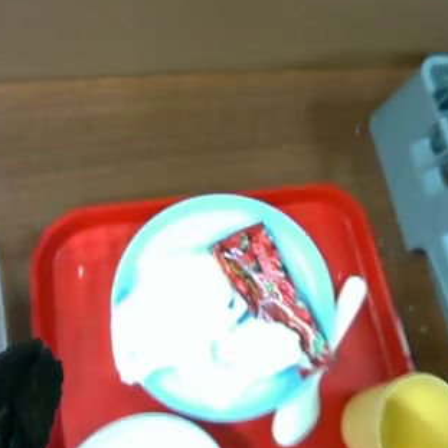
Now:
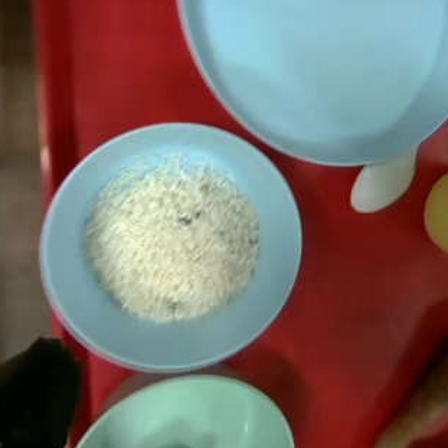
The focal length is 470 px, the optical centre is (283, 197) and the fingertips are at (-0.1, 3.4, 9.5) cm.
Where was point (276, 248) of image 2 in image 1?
out of view
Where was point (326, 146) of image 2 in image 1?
[243, 403]
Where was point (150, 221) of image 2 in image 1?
out of view
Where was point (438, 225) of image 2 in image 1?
[350, 441]
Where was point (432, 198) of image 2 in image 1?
[344, 418]
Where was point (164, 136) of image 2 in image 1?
[119, 431]
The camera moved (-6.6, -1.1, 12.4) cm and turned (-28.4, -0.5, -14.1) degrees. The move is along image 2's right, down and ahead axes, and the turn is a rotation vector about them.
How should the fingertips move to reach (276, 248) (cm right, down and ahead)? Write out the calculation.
In image 1: out of view, so can't triangulate
Depth ≈ 25.7 cm
Right of the camera = (x - centre x) * depth / focal length = (276 - 283) * 25.7 / 470 = -0.4 cm
Down from the camera = (y - centre y) * depth / focal length = (248 - 197) * 25.7 / 470 = 2.8 cm
Offset = (right, down, depth) - fingertips = (-0.4, 2.8, 25.7) - (-0.1, 3.4, 9.5) = (-0.3, -0.6, 16.2) cm
If I closed now, would that point be between the fingertips? no
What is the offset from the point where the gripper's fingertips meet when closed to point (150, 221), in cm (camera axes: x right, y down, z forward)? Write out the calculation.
In image 1: out of view, so can't triangulate
Depth ≈ 24.9 cm
Right of the camera = (x - centre x) * depth / focal length = (150 - 283) * 24.9 / 470 = -7.0 cm
Down from the camera = (y - centre y) * depth / focal length = (221 - 197) * 24.9 / 470 = 1.3 cm
Offset = (right, down, depth) - fingertips = (-7.0, 1.3, 24.9) - (-0.1, 3.4, 9.5) = (-6.9, -2.1, 15.4) cm
If I closed now, would that point be between the fingertips? no
